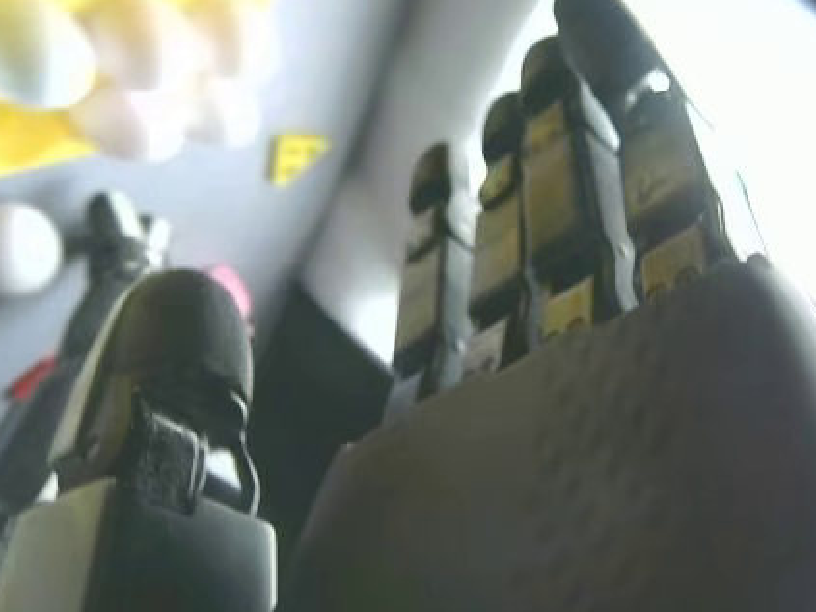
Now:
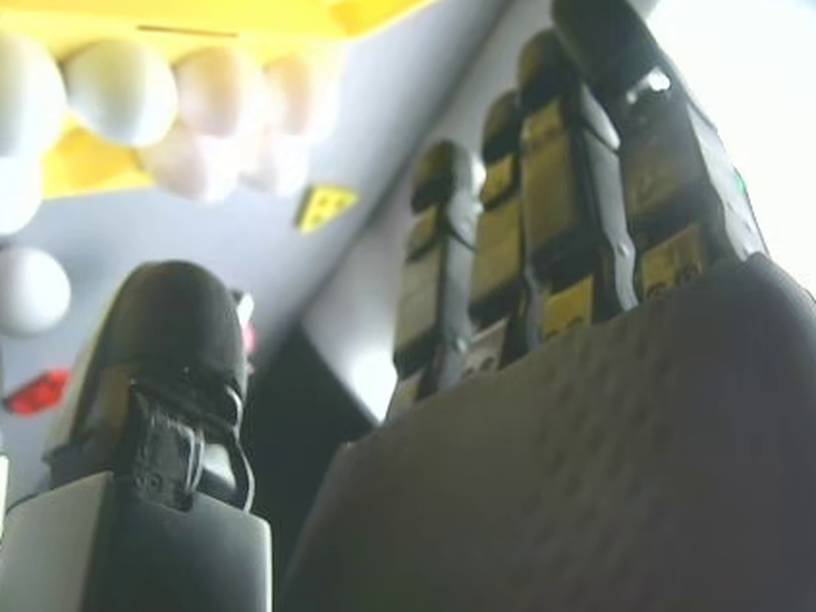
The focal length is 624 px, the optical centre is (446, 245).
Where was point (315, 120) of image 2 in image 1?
[246, 57]
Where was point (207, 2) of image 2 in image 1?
out of view
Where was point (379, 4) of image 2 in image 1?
out of view
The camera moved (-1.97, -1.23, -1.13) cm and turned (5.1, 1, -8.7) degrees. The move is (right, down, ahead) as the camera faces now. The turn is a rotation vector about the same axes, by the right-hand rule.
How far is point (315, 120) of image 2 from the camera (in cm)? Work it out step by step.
Match in image 1: (246, 57)
Lens distortion: small
Corrected for the turn = (246, 57) rotated by (-5.1, -1, 8.7) degrees = (265, 87)
Disparity in x = 265 - 315 = -50 px
Pixels from centre = 265 - 446 = -181 px
Depth = (focal length * move right - pixels from centre * move ahead) / disparity = (624 * (-1.97) - (-181) * (-1.13)) / (-50) = (-1229.28 - 204.53) / (-50) = -1433.81 / (-50) = 28.7 cm
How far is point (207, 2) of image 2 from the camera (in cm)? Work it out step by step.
Match in image 1: out of view, so can't triangulate
Depth ~ 23.6 cm
